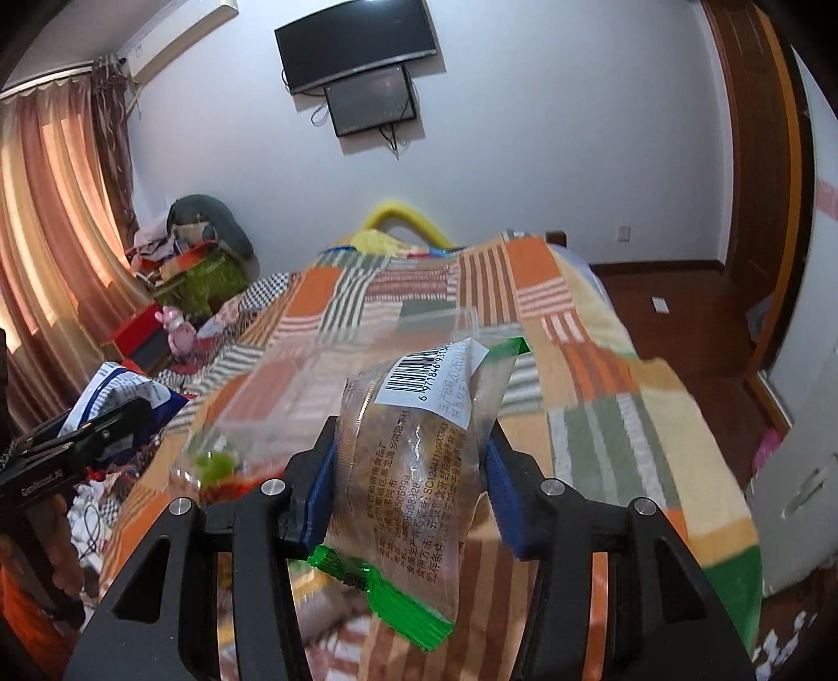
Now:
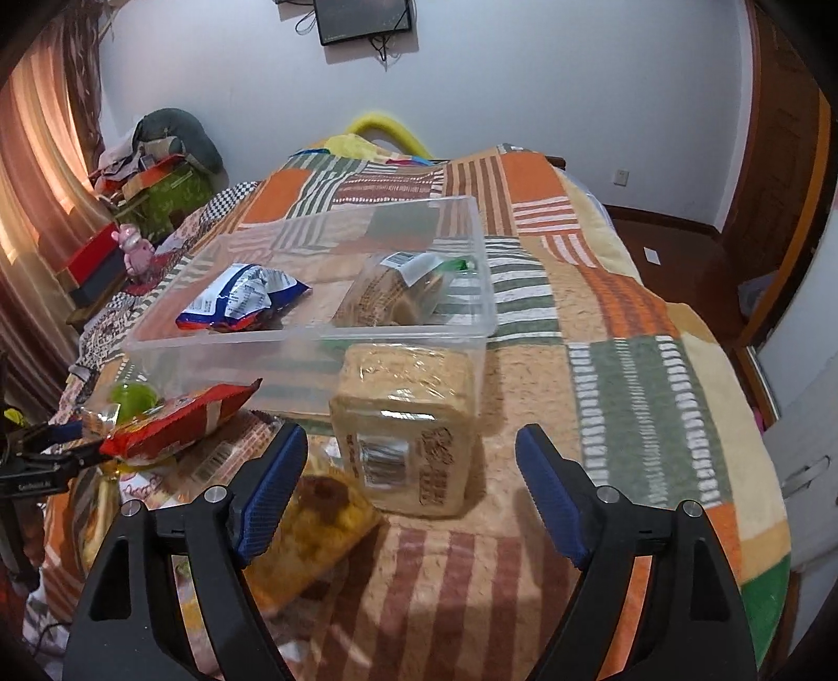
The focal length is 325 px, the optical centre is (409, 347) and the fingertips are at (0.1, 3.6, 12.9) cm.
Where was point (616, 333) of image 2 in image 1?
[584, 397]
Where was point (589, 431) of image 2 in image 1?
[560, 472]
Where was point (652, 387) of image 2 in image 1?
[611, 434]
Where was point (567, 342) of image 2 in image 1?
[547, 409]
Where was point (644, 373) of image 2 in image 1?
[604, 425]
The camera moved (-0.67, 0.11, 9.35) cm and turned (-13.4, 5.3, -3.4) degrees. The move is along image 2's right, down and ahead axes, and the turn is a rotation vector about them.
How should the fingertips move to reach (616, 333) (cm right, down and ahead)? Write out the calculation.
In image 1: (584, 397)
Lens distortion: too large to triangulate
Estimated depth ≈ 19.0 cm
Right of the camera ≈ 14.3 cm
Down from the camera ≈ -1.0 cm
Offset = (right, down, depth) − fingertips = (14.3, -1.0, 19.0) − (0.1, 3.6, 12.9) = (14.2, -4.6, 6.1) cm
Between the fingers? no
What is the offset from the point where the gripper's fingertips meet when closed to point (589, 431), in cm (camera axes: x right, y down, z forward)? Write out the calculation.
In image 1: (560, 472)
Lens distortion: large, but it mostly cancels out here
With the camera's turn undone = (560, 472) rotated by (13.4, -5.3, 3.4) degrees = (512, 395)
Parallax in x = 512 − 589 = -77 px
Pixels from centre = 512 − 409 = 103 px
Depth = (focal length × move right − pixels from centre × move ahead) / parallax = (325 × (-0.67) − 103 × 9.35) / (-77) = (-217.75 − 963.05) / (-77) = -1180.8 / (-77) = 15.3 cm
Right of the camera ≈ 9.8 cm
Down from the camera ≈ 4.6 cm
Offset = (right, down, depth) − fingertips = (9.8, 4.6, 15.3) − (0.1, 3.6, 12.9) = (9.7, 1.0, 2.4) cm
Between the fingers? no
